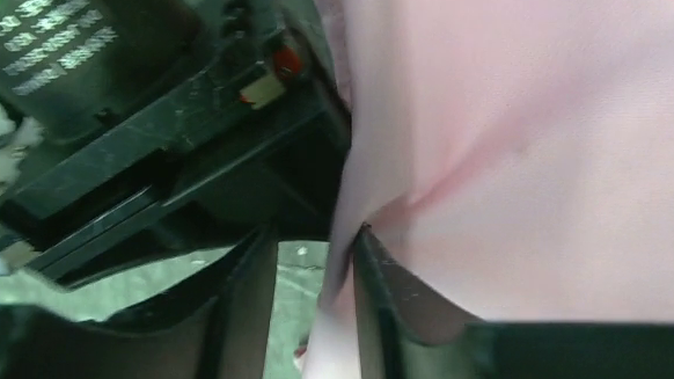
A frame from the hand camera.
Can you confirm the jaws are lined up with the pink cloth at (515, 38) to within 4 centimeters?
no
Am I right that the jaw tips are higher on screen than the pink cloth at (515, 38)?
No.
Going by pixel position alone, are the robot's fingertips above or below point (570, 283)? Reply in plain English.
The robot's fingertips appear above point (570, 283) in the photo.
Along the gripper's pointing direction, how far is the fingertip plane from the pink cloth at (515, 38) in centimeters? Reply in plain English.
Close to 7.3 centimeters.
